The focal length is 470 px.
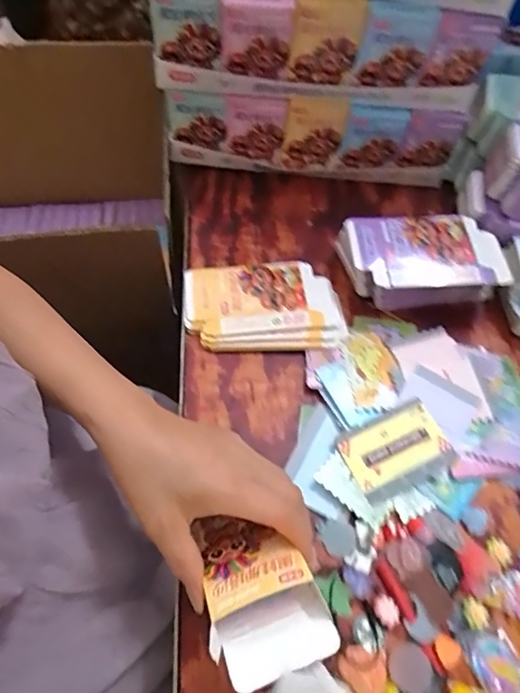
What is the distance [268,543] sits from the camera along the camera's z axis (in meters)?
0.318

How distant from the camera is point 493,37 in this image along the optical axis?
449 mm

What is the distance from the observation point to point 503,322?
0.490 metres

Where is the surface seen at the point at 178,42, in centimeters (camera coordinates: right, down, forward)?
(-7.8, -29.2, 45.6)

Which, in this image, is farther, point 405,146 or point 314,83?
point 405,146

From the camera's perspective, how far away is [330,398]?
0.429 metres

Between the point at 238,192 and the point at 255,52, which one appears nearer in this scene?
the point at 255,52

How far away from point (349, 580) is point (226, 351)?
220 mm

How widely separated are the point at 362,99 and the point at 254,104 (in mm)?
113

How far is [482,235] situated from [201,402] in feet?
1.065

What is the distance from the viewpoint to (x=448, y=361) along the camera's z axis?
0.447 meters

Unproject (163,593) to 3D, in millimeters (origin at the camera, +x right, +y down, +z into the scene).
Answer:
(-77, 199, 382)

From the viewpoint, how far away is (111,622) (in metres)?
0.348

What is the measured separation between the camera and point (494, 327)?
0.489 metres

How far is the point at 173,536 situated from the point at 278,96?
43.5 cm

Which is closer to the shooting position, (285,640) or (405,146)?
(285,640)

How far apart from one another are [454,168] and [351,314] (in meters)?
0.265

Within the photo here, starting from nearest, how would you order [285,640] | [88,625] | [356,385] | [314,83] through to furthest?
[285,640]
[88,625]
[356,385]
[314,83]

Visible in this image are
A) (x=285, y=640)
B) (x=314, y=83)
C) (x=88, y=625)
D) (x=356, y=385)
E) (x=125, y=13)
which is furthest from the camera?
(x=125, y=13)

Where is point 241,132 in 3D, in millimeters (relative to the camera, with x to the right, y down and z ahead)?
(-21, -243, 538)

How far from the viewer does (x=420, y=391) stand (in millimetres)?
429

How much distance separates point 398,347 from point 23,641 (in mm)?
374

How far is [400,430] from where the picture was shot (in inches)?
16.07
